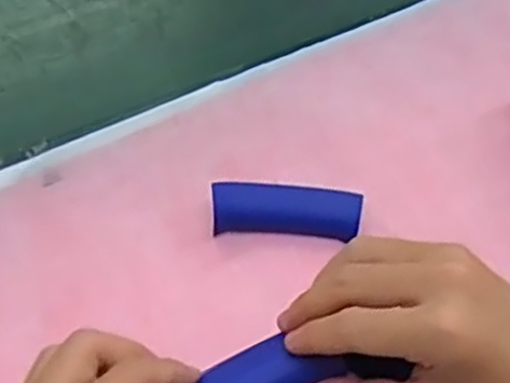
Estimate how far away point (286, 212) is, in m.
0.414
